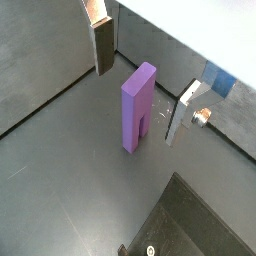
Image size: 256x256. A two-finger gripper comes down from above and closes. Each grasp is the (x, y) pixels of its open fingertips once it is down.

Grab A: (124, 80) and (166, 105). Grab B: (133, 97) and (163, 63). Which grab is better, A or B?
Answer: A

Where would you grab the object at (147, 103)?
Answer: [[119, 122], [156, 82]]

